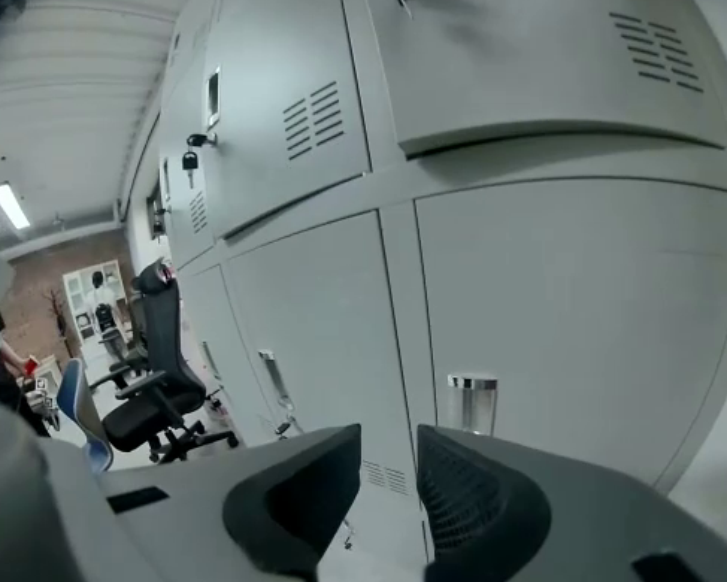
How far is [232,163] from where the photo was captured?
0.258 metres

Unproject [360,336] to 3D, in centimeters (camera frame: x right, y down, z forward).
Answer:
(-0.3, 4.5, 21.8)

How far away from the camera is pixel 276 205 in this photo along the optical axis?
0.233 m

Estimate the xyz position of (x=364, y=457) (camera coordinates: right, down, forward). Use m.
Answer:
(-0.002, 0.236, 0.270)

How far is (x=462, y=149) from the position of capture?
135 millimetres

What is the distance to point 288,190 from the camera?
0.723 feet

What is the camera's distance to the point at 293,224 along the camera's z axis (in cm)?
23.2

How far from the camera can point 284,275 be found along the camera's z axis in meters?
0.258

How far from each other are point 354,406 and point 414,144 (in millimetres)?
268

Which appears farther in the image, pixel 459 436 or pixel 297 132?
pixel 297 132

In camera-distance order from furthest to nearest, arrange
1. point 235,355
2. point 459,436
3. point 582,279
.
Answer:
point 235,355, point 582,279, point 459,436

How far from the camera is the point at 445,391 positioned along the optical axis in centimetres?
18.1

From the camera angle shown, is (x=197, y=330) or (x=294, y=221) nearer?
(x=294, y=221)

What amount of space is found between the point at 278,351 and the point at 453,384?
239mm

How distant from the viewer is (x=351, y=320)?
0.219 m

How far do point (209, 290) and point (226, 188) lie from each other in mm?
204

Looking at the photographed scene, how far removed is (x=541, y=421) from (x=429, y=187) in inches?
8.32

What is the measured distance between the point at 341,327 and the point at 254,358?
21.9 cm

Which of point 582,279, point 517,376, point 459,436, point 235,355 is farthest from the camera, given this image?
point 235,355

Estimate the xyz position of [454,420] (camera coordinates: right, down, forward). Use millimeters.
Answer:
(86, 123, 182)

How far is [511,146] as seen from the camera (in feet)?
0.384

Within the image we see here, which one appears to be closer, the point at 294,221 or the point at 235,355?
the point at 294,221

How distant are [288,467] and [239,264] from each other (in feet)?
1.007
